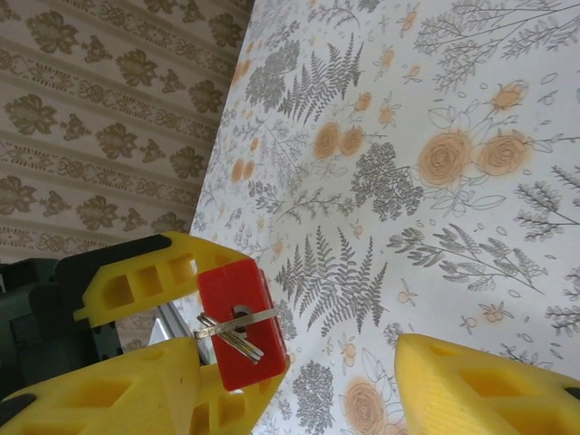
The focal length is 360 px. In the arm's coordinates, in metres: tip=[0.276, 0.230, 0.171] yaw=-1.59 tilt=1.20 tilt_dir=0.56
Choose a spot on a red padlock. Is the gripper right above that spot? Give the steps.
Red padlock: at (234, 287)
Where the gripper would land: (551, 364)
Gap right in the picture ≈ -0.023 m
Gap up in the picture ≈ 0.022 m
Picture right, in the arm's axes = (cos(yaw), sin(yaw)) = (cos(-1.59), sin(-1.59)) = (-0.019, -1.000)
Picture up, in the arm's axes = (-sin(yaw), cos(yaw)) = (1.000, -0.019)
Move = gap right × picture right + gap up × picture up = -0.023 × (-0.019, -1.000) + 0.022 × (1.000, -0.019) = (0.022, 0.023) m
Goal = tip + move = (0.276, 0.230) + (0.022, 0.023) = (0.298, 0.253) m
Length of the move = √(0.022² + 0.023²) = 0.032 m
Lined up (within 0.02 m)? 0.032 ≥ 0.02, so no
